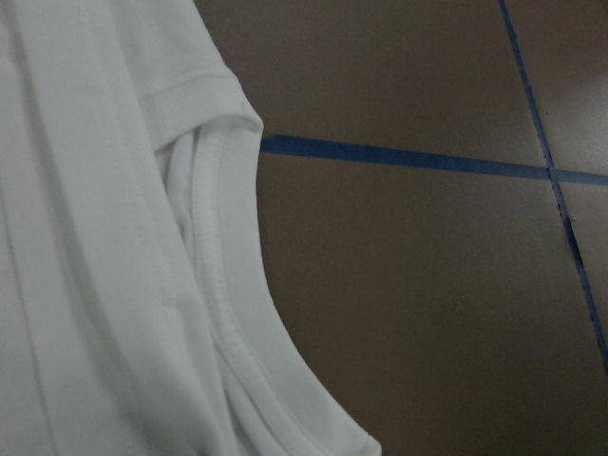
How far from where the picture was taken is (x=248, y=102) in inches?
7.97

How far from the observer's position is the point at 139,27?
179mm

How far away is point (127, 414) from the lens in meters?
0.138

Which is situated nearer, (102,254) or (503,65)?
(102,254)

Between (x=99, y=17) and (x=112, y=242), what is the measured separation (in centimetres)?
9.1

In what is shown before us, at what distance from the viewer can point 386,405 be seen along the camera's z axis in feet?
0.649

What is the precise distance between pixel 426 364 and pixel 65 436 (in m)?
0.158

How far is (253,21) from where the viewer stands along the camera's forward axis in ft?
0.714

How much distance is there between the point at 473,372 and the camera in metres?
0.234

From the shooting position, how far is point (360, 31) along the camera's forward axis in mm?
262

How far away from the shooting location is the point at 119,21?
0.175 meters

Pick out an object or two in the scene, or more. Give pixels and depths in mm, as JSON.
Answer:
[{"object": "ribbed collar", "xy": [223, 313], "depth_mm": 164}]

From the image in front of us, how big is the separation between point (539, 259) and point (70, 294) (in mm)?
285

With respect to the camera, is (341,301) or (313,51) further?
(313,51)

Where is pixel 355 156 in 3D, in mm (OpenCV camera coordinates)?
(27, -37, 231)

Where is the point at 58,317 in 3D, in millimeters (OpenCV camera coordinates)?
(-75, 28, 134)

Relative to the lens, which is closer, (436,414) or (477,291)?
(436,414)

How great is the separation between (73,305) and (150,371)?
1.26 inches
